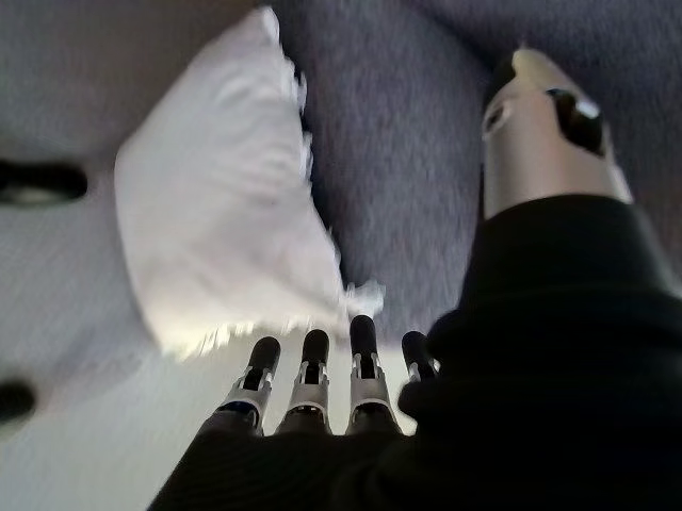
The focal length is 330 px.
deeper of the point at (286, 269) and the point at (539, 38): the point at (539, 38)
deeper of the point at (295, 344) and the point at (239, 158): the point at (295, 344)
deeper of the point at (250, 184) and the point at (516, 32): the point at (516, 32)
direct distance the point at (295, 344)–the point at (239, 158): 403 millimeters
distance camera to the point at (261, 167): 377 millimeters
